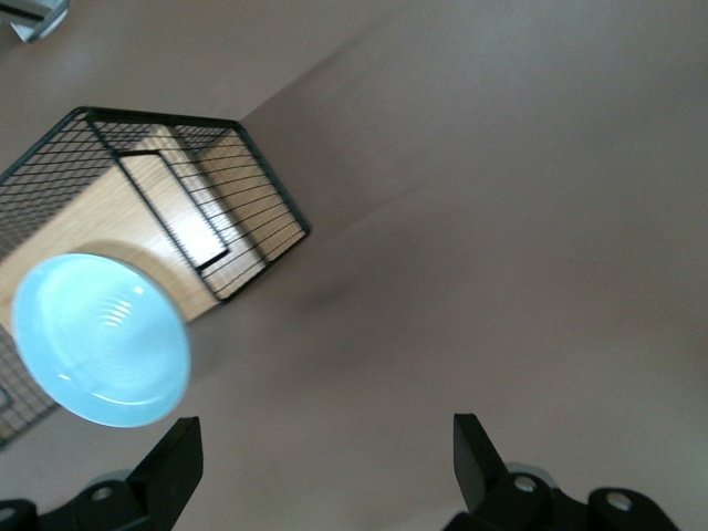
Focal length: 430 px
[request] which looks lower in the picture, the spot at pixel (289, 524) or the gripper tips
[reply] The spot at pixel (289, 524).
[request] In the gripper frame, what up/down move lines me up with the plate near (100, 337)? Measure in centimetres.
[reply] 4.0 cm down.
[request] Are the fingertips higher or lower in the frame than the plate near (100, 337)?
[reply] Lower.
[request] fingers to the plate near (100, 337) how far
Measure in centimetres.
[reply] 35.4 cm.
